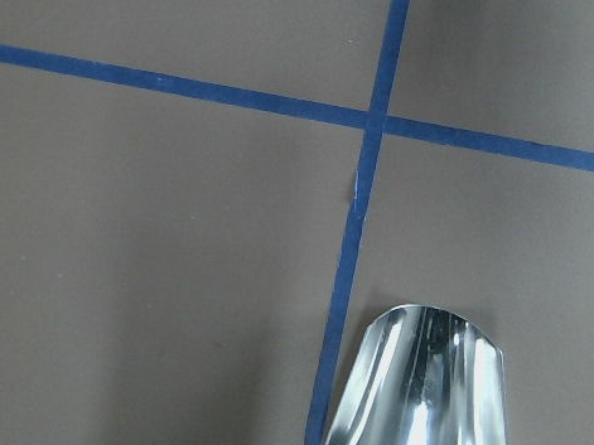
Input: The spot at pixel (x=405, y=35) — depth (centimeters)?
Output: 31.9 cm
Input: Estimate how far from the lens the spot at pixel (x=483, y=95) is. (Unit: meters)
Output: 0.317 m
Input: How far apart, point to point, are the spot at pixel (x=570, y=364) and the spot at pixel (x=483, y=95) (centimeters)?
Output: 15.5 cm
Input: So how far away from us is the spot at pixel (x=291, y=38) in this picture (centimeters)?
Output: 32.3 cm
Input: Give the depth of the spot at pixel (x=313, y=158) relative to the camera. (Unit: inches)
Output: 12.7 in
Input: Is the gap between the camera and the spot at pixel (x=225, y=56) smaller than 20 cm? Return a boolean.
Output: False
